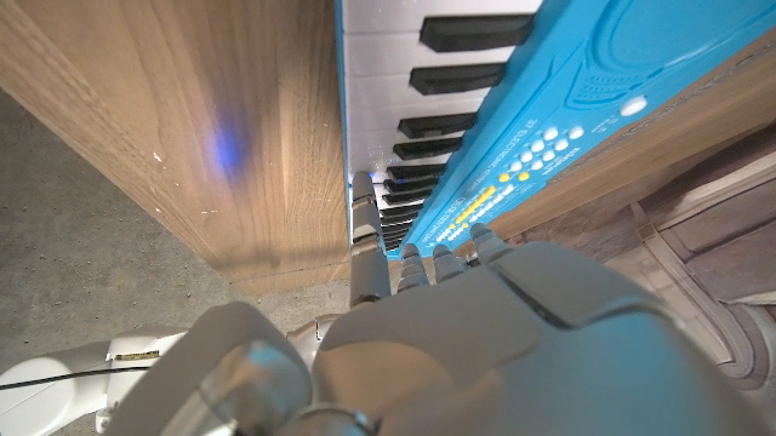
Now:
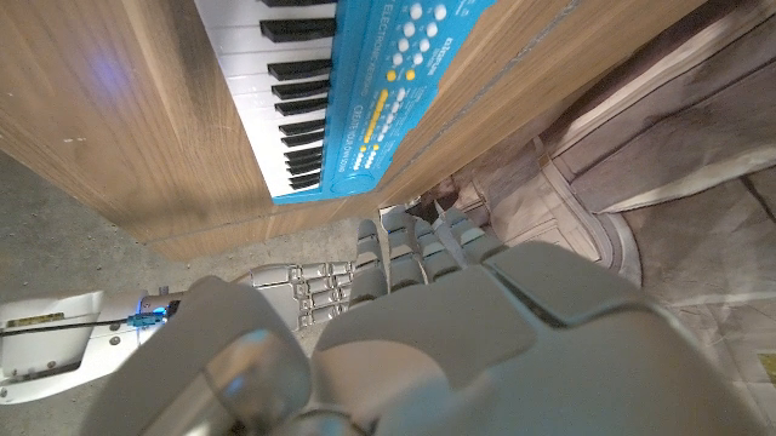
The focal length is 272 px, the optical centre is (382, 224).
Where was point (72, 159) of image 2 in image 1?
[201, 224]
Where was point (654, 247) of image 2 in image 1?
out of view
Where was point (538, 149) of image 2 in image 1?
[638, 217]
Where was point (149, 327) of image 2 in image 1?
hidden
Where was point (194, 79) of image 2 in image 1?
[314, 167]
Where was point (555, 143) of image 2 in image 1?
[664, 213]
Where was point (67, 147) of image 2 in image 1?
[201, 216]
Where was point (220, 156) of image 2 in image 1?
[313, 221]
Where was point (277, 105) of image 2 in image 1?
[387, 194]
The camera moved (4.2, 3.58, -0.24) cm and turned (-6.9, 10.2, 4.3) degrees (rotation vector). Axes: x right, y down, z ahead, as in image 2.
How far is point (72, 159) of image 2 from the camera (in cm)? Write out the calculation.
In image 1: (201, 224)
Lens distortion: small
Without the rotation = (201, 224) rotated by (6.9, -10.2, -4.3) degrees = (119, 206)
Shift in x = 119 - 72 = 47 px
Pixels from centre = 119 - 382 = -263 px
Depth = (focal length * move right - pixels from centre * move ahead) / shift = (272 * 4.2 - (-263) * (-0.24)) / 47 = (1142.4 - 63.12) / 47 = 1079.28 / 47 = 23.0 cm
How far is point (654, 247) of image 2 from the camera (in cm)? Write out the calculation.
In image 1: out of view, so can't triangulate
Estimated depth ~ 47.0 cm
